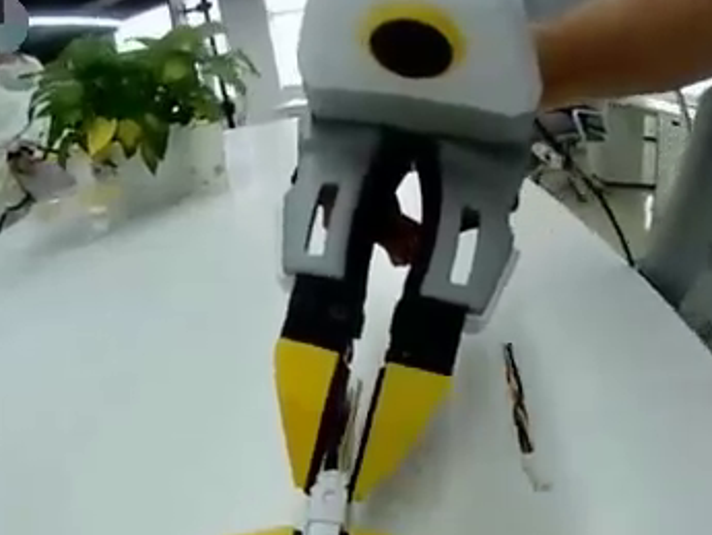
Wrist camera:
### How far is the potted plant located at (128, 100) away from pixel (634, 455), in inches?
27.2 in.

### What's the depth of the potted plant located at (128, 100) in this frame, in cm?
55.1 cm.

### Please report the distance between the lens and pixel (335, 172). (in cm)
15.3 cm.

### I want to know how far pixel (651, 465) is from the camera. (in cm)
14.4 cm.

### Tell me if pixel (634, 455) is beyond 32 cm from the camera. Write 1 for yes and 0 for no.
0

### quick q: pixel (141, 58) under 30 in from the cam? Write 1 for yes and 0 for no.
1

